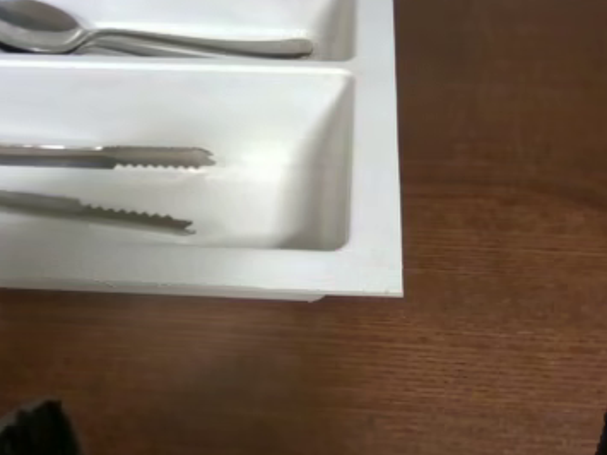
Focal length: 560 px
less depth (the surface at (399, 289) vs the surface at (455, 289)) ... the surface at (399, 289)
the surface at (390, 419) z distance from camera ... 7.9 in
proximity winner the surface at (294, 286) vs the surface at (190, 19) ... the surface at (294, 286)
measured depth of the surface at (110, 384) ... 8.3 in
camera range to the surface at (440, 161) ... 10.7 in
estimated 3D distance, the surface at (110, 384) to the surface at (455, 289) ... 5.5 in
